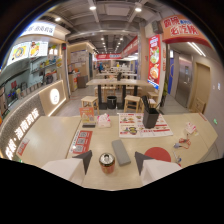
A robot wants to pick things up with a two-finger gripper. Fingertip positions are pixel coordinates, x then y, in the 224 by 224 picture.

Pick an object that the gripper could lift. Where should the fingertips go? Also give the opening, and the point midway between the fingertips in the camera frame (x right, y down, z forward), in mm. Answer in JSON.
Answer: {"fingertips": [[113, 154], [127, 150]], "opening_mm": 82, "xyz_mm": [44, 218, 441]}

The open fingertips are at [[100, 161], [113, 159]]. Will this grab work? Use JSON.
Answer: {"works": false, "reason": "too_narrow"}

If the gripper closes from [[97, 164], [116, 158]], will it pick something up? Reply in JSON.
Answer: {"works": true}

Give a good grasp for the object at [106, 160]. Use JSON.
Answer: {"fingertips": [[96, 162], [117, 160]]}

